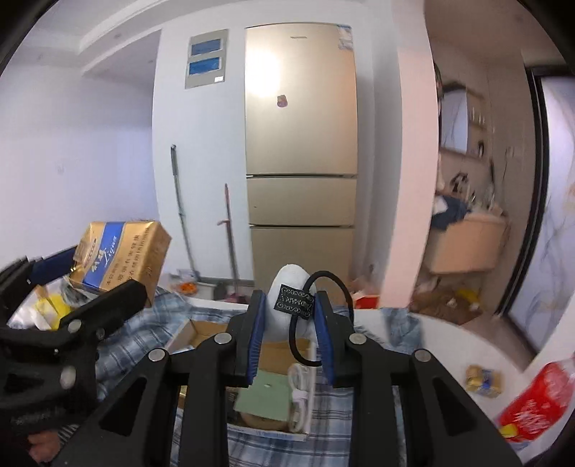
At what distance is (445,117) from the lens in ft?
4.618

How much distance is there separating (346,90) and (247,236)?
1.215 metres

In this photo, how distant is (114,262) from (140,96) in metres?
3.718

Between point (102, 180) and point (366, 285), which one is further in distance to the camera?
point (102, 180)

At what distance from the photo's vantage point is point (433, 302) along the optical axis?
4.910 ft

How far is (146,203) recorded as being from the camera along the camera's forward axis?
290.2 cm

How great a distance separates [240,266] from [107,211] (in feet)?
7.048

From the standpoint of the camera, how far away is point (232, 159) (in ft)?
4.792

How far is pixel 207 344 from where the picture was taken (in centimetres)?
7.4

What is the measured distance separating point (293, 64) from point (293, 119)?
0.286 metres

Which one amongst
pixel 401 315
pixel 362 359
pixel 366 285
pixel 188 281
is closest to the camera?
pixel 362 359

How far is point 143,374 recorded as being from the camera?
5.3 centimetres

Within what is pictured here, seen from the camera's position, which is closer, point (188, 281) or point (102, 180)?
point (188, 281)

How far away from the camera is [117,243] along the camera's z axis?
115 mm

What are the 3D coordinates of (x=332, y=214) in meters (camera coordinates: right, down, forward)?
(0.219, -0.120, 1.042)

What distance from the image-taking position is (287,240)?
3.631 ft

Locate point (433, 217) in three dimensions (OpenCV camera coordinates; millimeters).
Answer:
(868, -134, 1090)
